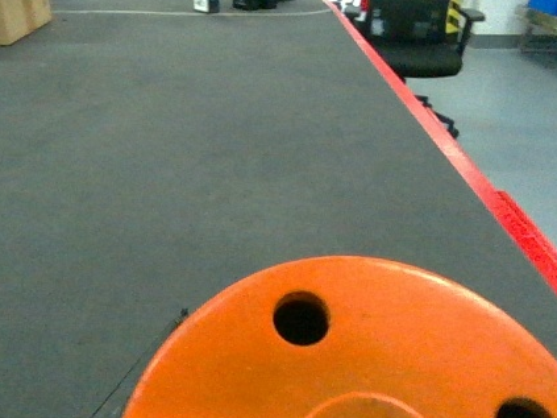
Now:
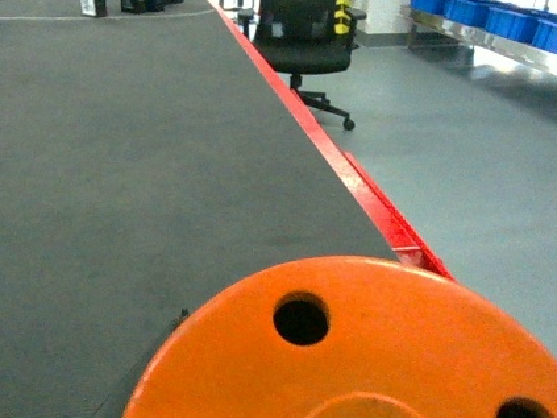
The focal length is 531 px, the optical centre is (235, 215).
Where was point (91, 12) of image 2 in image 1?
[204, 8]
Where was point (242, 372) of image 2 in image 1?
moved
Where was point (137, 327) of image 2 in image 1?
hidden
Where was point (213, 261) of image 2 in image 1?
hidden
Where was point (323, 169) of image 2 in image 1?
[475, 209]
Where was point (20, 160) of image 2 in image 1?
[143, 173]
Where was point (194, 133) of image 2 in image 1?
[323, 154]
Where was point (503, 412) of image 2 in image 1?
on the gripper
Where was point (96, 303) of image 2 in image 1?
hidden
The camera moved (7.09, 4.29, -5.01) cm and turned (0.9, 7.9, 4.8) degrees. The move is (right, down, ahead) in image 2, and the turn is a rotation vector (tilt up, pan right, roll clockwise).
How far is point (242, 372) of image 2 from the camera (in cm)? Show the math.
Match in image 1: it moved, so can't triangulate
Depth by eye ≈ 7.5 cm
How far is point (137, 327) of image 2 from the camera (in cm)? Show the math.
Match in image 1: hidden, so can't triangulate
Depth by eye ≈ 41.6 cm
